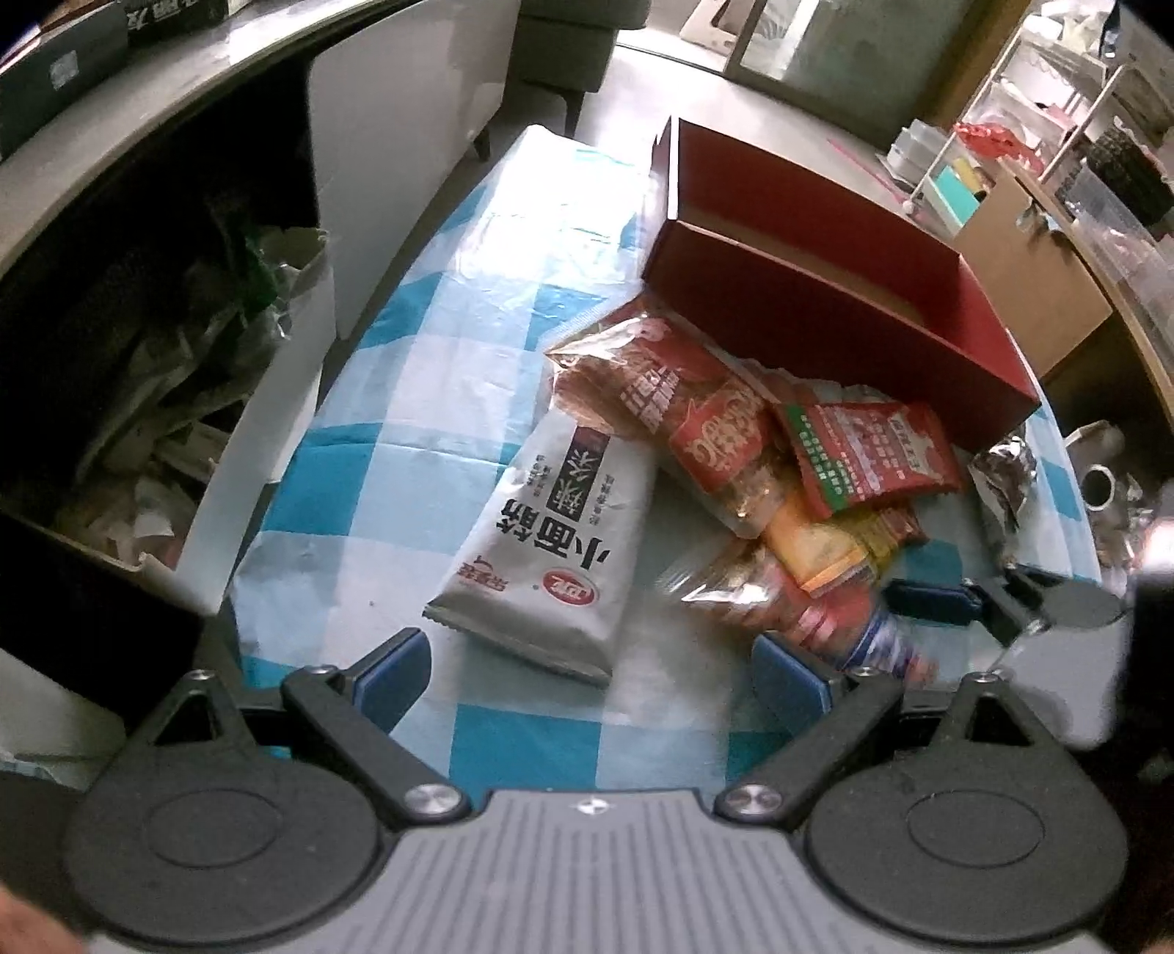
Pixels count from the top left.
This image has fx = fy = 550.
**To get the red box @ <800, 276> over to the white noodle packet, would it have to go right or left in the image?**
left

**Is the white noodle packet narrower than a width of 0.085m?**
Yes.

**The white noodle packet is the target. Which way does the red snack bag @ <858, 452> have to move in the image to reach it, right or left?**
left

